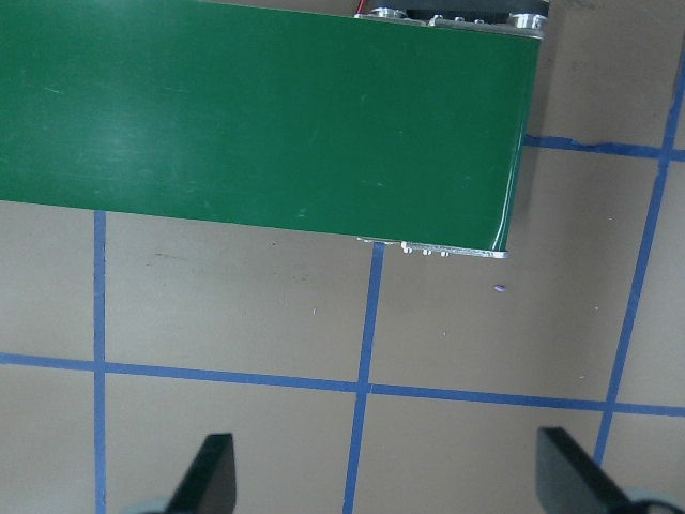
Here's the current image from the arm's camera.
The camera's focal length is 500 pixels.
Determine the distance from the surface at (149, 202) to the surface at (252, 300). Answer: 13.2 cm
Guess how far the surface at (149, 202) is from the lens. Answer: 35.8 cm
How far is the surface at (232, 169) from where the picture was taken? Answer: 35.6 cm
